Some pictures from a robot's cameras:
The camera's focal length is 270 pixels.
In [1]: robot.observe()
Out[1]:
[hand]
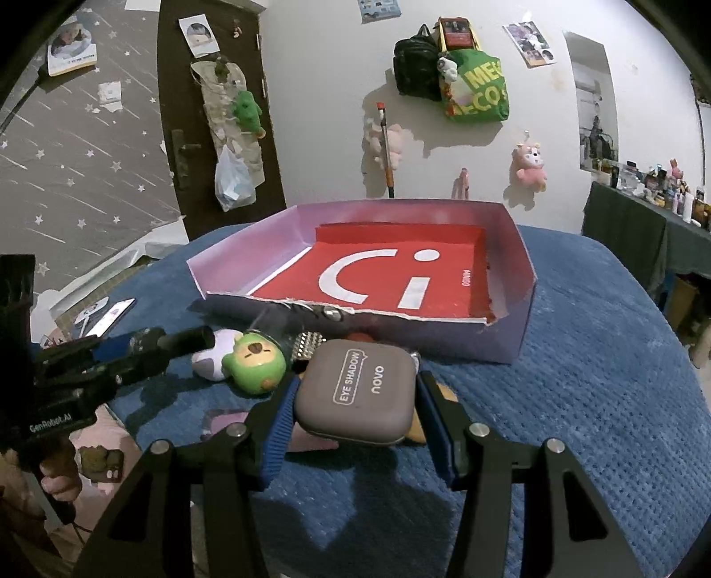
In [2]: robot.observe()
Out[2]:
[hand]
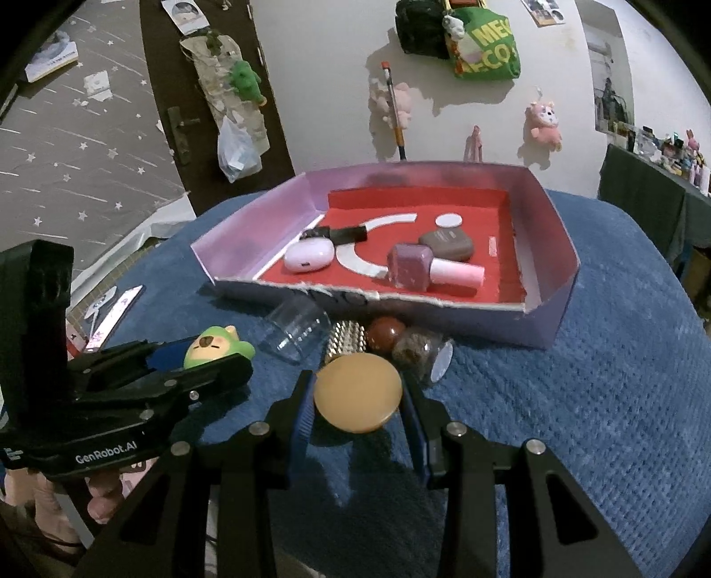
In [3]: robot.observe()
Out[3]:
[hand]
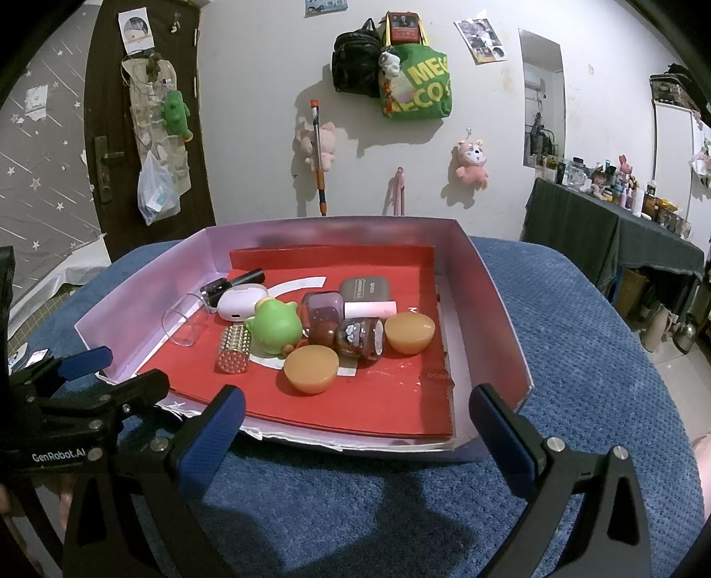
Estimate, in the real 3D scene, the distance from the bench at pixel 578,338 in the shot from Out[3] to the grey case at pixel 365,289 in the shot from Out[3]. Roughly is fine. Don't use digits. twenty-one centimetres
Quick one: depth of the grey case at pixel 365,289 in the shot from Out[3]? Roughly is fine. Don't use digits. twenty-five centimetres
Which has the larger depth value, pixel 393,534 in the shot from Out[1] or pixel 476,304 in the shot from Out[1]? pixel 476,304 in the shot from Out[1]
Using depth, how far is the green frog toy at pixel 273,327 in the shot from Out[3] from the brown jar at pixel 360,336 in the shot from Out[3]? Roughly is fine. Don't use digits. seven centimetres
